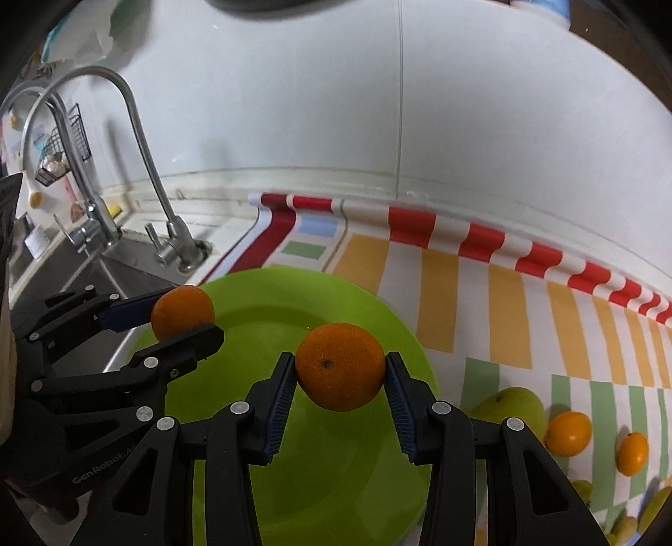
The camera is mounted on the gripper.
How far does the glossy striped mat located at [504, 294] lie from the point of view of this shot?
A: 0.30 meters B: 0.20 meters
B
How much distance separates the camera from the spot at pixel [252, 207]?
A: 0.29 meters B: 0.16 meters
A
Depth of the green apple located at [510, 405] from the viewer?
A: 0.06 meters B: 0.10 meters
B
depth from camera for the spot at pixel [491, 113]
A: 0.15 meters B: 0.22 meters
A
